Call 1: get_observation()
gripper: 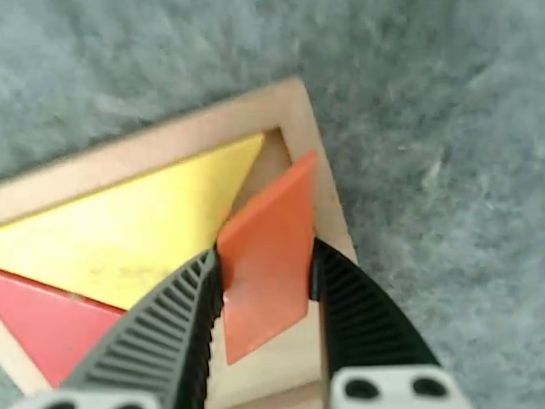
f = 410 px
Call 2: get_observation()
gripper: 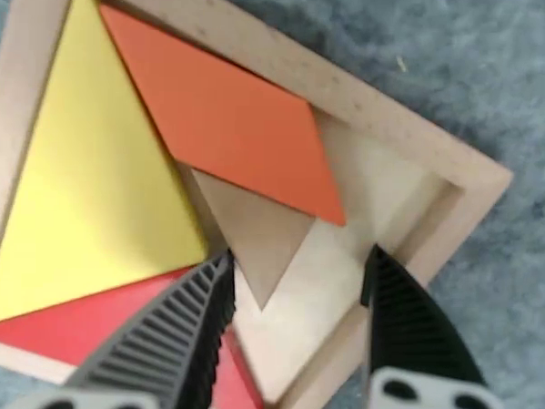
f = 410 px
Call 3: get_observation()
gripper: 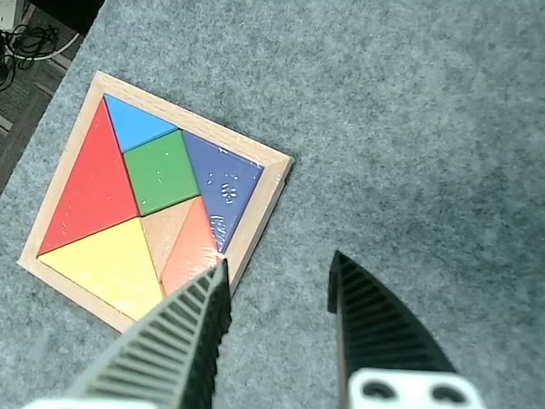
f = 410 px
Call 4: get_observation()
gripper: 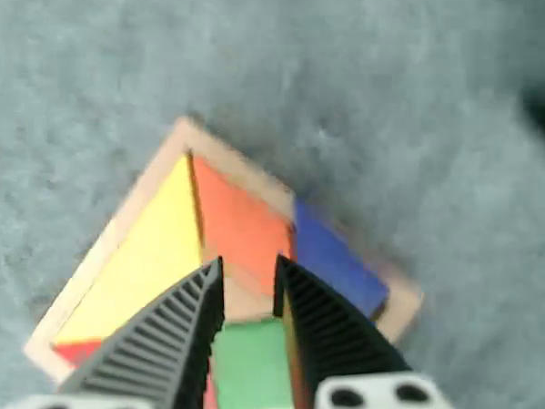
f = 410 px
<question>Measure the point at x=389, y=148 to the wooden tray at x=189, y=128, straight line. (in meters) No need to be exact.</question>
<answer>0.08 meters</answer>
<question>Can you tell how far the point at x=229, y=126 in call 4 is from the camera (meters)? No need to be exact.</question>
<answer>0.17 meters</answer>
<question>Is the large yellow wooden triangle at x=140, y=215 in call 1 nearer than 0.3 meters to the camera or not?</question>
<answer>yes</answer>
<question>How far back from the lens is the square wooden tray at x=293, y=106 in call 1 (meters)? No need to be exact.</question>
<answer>0.12 meters</answer>
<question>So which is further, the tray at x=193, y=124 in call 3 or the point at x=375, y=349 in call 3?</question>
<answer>the tray at x=193, y=124 in call 3</answer>
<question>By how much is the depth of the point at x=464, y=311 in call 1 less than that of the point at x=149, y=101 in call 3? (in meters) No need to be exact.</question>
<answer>0.06 meters</answer>
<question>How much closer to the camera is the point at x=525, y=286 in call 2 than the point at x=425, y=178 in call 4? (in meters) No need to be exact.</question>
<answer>0.03 meters</answer>
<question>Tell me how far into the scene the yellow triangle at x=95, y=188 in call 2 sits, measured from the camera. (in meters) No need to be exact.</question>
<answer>0.10 meters</answer>
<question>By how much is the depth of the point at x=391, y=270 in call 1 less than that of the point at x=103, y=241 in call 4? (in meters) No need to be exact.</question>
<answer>0.03 meters</answer>
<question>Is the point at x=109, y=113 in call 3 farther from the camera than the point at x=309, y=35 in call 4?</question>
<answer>yes</answer>
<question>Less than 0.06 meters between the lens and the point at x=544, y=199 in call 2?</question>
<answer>no</answer>
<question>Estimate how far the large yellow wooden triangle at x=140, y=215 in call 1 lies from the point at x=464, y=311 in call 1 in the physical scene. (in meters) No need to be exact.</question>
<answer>0.12 meters</answer>
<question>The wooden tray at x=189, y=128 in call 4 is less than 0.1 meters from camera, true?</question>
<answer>no</answer>
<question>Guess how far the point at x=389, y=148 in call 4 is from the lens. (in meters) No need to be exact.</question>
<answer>0.16 meters</answer>
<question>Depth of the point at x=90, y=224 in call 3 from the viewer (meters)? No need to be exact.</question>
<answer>0.22 meters</answer>
